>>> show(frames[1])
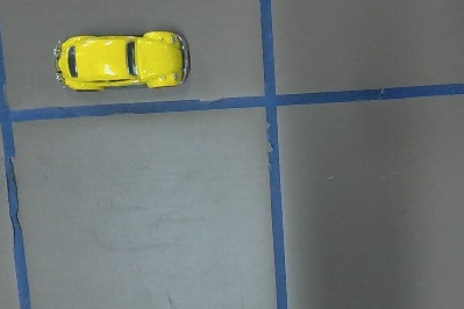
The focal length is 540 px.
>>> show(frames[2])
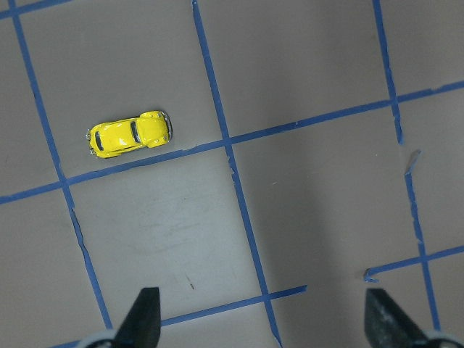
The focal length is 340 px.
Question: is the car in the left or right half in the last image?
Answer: left

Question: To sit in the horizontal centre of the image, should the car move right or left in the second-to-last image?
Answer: right

